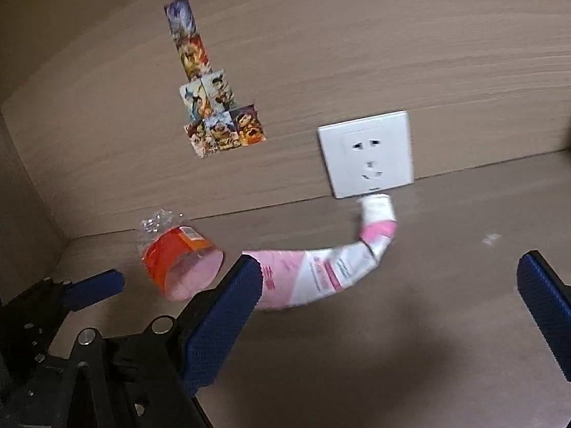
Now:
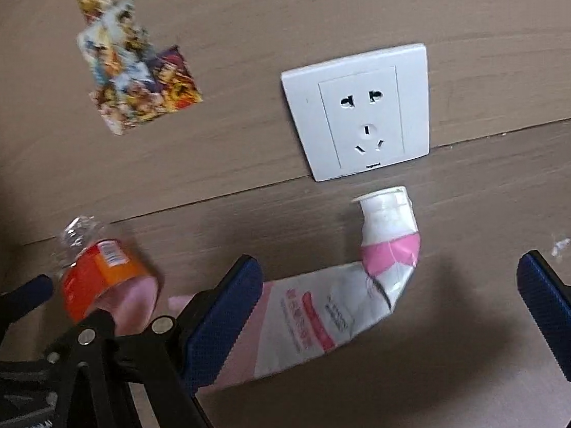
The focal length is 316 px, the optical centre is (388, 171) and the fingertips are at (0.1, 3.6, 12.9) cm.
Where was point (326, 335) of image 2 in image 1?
[337, 281]
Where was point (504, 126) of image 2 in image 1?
[468, 164]
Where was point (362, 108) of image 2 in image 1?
[367, 151]
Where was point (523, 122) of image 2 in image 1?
[484, 160]
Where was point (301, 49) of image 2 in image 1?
[331, 113]
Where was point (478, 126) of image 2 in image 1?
[448, 164]
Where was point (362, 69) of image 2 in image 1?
[368, 126]
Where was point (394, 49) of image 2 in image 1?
[389, 114]
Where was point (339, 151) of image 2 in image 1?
[352, 178]
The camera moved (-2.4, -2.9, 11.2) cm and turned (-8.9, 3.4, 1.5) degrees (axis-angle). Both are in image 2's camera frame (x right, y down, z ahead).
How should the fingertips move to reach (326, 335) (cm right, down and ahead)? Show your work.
In image 1: (337, 281)
Lens distortion: too large to triangulate
Depth by eye ~ 14.3 cm
Right of the camera ~ -3.1 cm
Down from the camera ~ 8.4 cm
From the fingertips = (right, down, depth) - fingertips = (-3.1, 8.4, 14.3) - (0.1, 3.6, 12.9) = (-3.2, 4.8, 1.4) cm
Is that point where the fingertips would close? no
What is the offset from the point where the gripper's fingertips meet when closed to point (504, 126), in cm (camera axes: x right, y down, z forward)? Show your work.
In image 1: (468, 164)
Lens distortion: too large to triangulate
Depth by eye ~ 23.4 cm
Right of the camera ~ 9.1 cm
Down from the camera ~ -3.5 cm
From the fingertips = (right, down, depth) - fingertips = (9.1, -3.5, 23.4) - (0.1, 3.6, 12.9) = (9.0, -7.1, 10.5) cm
Is that point where the fingertips would close? no
